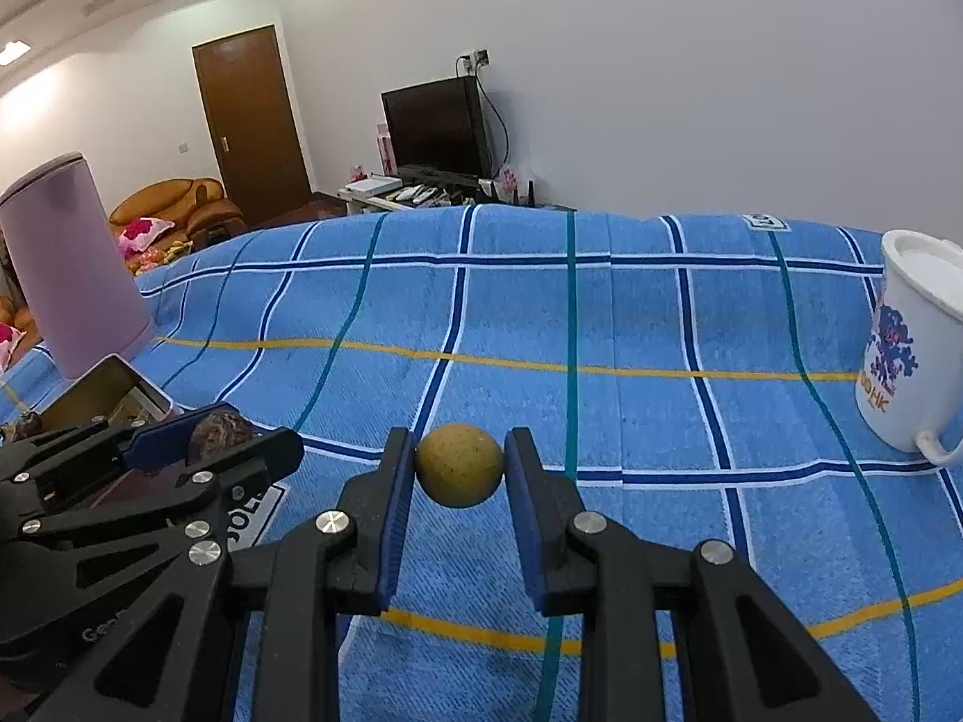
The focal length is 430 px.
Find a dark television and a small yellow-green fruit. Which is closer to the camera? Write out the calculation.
Dark television: at (437, 129), depth: about 176.8 cm
Small yellow-green fruit: at (460, 461), depth: about 11.0 cm
Compare the depths: 11.0 < 176.8
Answer: small yellow-green fruit
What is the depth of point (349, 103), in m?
2.675
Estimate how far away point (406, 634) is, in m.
0.128
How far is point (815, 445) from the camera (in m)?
0.152
